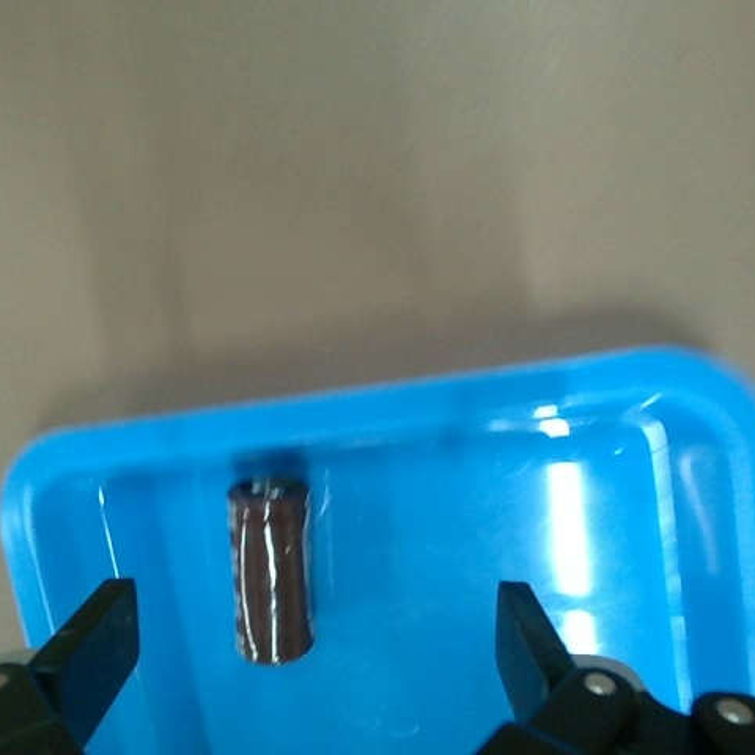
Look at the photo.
To point straight at the tray at pixel column 634, row 519, the robot's hand shifts in its camera picture up.
Relative to the jaws, the side-to-side position of the electrolytic capacitor at pixel column 269, row 570 is 0.019 meters to the left.
For the fingertips to be even with the tray at pixel column 634, row 519, the arm must advance 0.046 meters.
In the gripper's forward direction, the gap from the tips to the electrolytic capacitor at pixel column 269, row 570 measures 0.044 meters.
